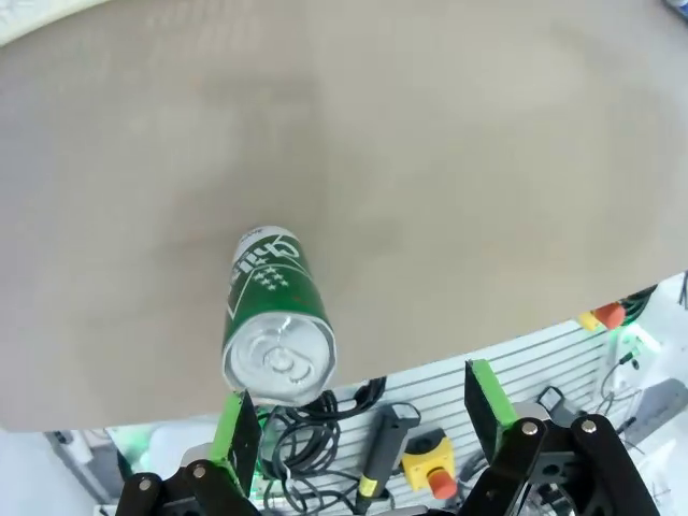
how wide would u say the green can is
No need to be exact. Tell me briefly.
About 5cm across.
